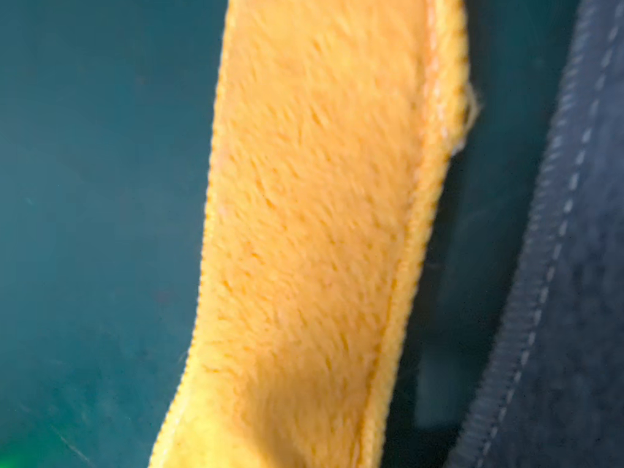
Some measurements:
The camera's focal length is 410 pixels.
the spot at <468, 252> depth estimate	9.0 centimetres.
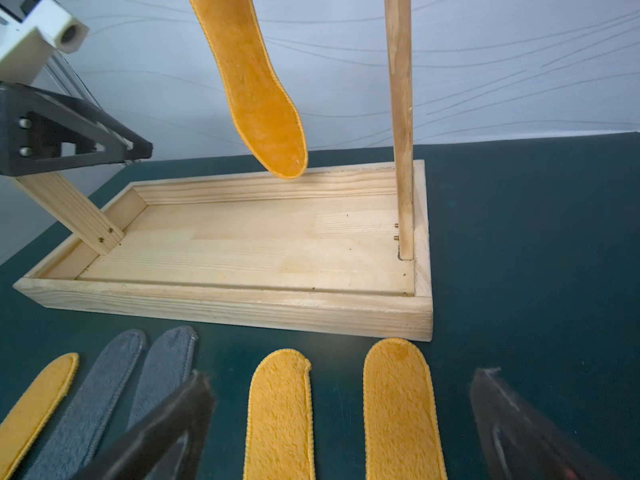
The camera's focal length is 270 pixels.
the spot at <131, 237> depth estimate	52.0 centimetres.
